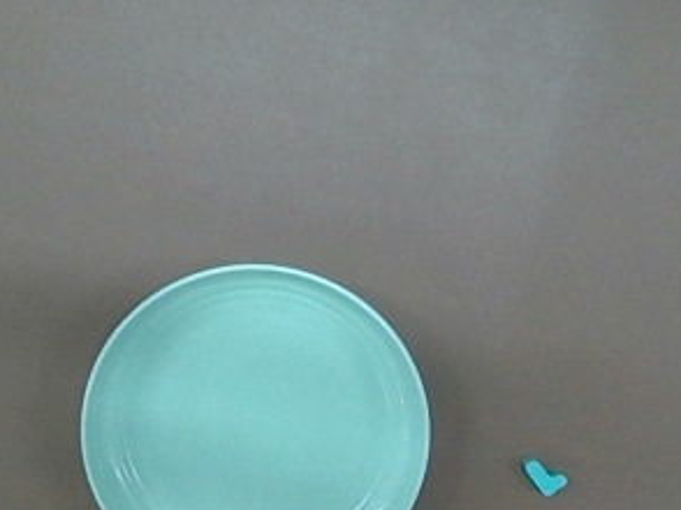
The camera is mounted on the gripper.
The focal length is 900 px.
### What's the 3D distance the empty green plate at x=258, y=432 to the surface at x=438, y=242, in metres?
~0.153 metres

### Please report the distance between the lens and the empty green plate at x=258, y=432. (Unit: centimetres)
~52.2 centimetres

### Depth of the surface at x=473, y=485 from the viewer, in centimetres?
~53.7 centimetres

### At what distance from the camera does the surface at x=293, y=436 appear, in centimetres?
~52.4 centimetres

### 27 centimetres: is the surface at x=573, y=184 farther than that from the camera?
yes

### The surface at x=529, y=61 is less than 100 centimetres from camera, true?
yes

